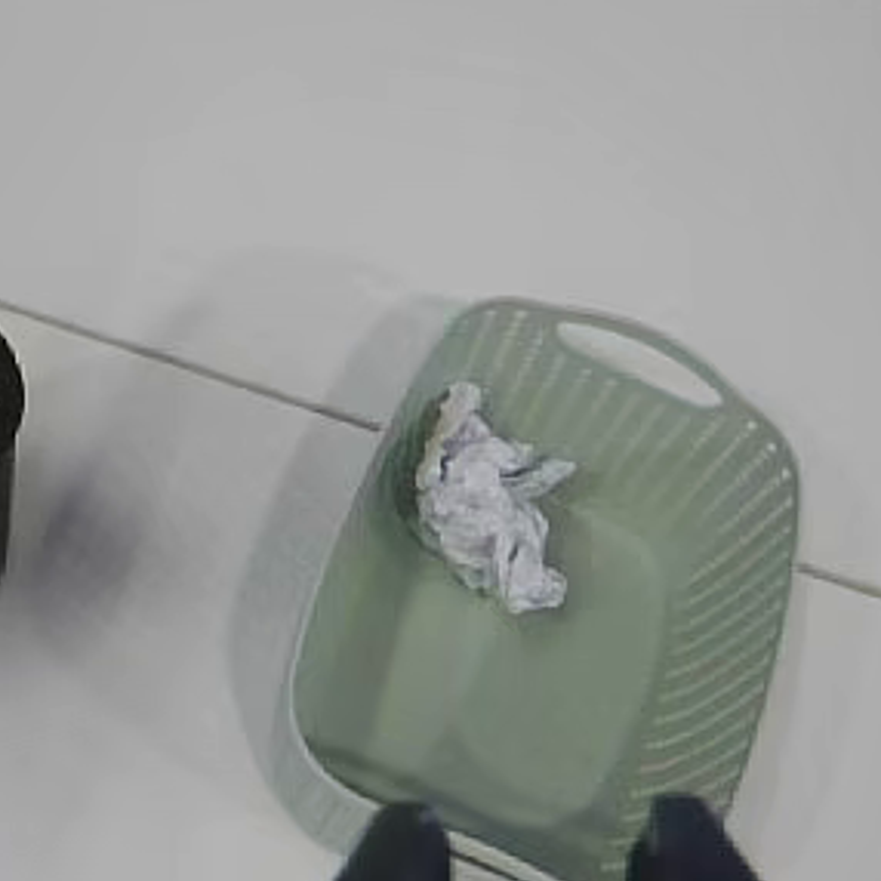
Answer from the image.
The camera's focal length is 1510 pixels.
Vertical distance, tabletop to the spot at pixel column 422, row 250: 0 in.
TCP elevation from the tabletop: 16 in.
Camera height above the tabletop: 21 in.
